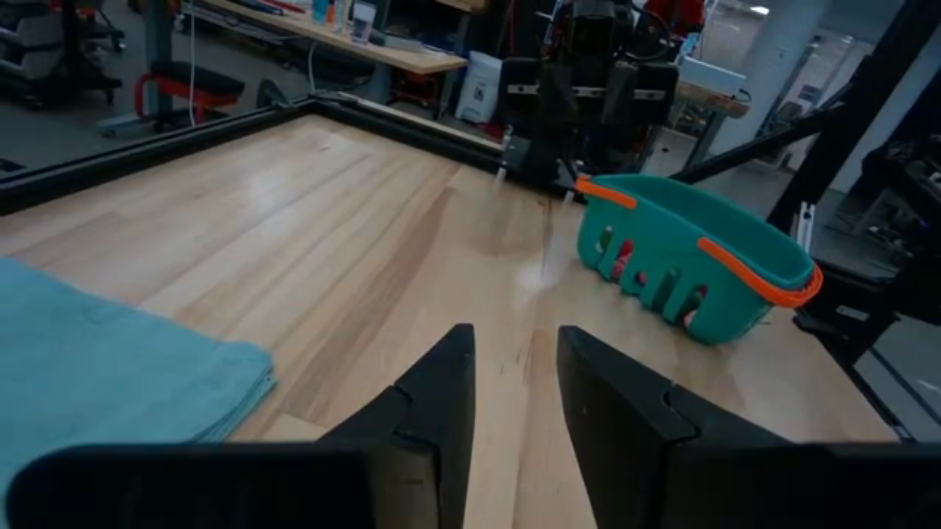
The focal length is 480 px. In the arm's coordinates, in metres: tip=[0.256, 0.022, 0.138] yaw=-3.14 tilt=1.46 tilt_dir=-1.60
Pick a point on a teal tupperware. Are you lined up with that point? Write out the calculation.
Teal tupperware: at (669, 265)
Where the gripper would land if it went straight down: below the picture
Error right in the picture ≈ 0.207 m
Error up in the picture ≈ 0.316 m
Picture right, in the arm's axes = (cos(yaw), sin(yaw)) = (cos(-3.14), sin(-3.14)) = (-1.000, -0.002)
Picture up, in the arm's axes = (-sin(yaw), cos(yaw)) = (0.002, -1.000)
Move = error right · picture right + error up · picture up = 0.207 · (-1.000, -0.002) + 0.316 · (0.002, -1.000) = (-0.206, -0.316) m
Goal = tip + move = (0.256, 0.022) + (-0.206, -0.316) = (0.050, -0.294) m
Distance to move = √((-0.206)² + (-0.316)²) = 0.377 m
Lined up (within 0.02 m)? 0.377 ≥ 0.02, so no
